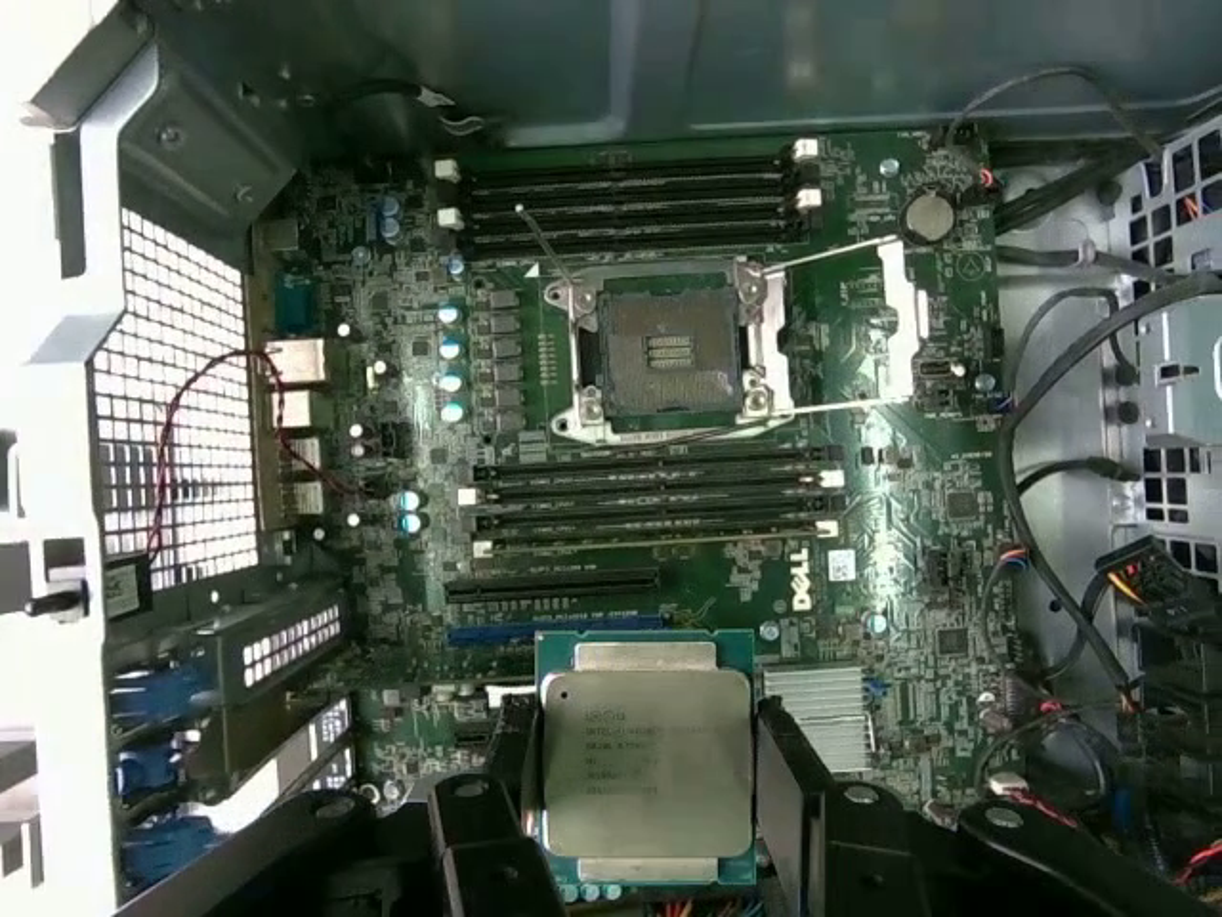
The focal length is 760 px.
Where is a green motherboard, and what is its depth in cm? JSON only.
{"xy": [569, 459], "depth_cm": 32.4}
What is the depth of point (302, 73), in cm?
25.8
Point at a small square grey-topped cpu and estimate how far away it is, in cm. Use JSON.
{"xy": [646, 744], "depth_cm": 15.2}
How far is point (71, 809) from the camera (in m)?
0.17
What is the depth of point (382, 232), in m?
0.32
